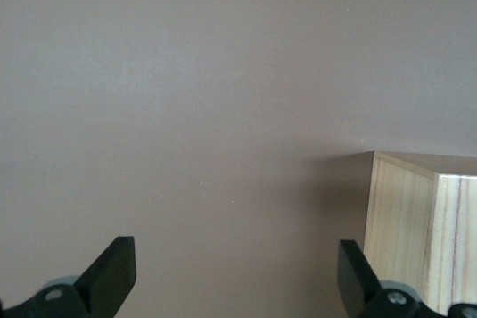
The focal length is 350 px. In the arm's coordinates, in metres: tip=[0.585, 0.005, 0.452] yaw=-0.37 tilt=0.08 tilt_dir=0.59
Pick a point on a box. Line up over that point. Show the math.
Box: at (469, 242)
Spot straight below the gripper: (242, 157)
Gap right in the picture: about 0.282 m
Gap up in the picture: about -0.092 m
Picture right, in the arm's axes = (cos(yaw), sin(yaw)) = (cos(-0.37), sin(-0.37)) = (0.932, -0.362)
Picture up, in the arm's axes = (-sin(yaw), cos(yaw)) = (0.362, 0.932)
Move = gap right * picture right + gap up * picture up = 0.282 * (0.932, -0.362) + (-0.092) * (0.362, 0.932) = (0.230, -0.188) m
Target = tip + move = (0.585, 0.005) + (0.230, -0.188) = (0.815, -0.183) m
Length of the move = sqrt(0.230^2 + (-0.188)^2) = 0.297 m
Already lined up (within 0.02 m)? 0.297 >= 0.02, so no
